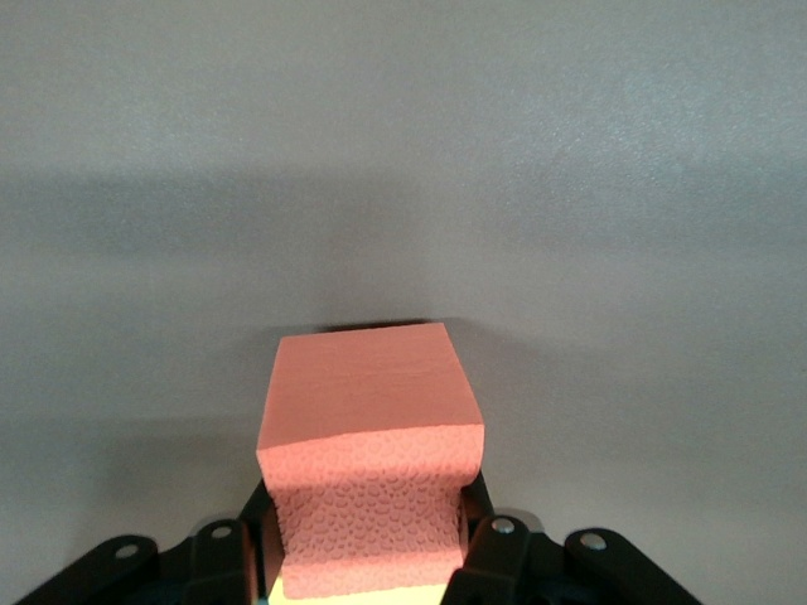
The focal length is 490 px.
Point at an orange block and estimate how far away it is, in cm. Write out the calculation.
Location: (371, 440)
Opposite edges: (261, 471), (482, 449)
Apparent size = √((482 - 261)² + (471 - 449)²) = 222 px
Real size ≈ 5.9 cm
Depth = focal length × real size / apparent size = 490 × 5.9 / 222 = 13.0 cm
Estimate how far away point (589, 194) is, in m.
0.179
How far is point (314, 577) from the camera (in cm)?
14.1
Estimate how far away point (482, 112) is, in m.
0.173
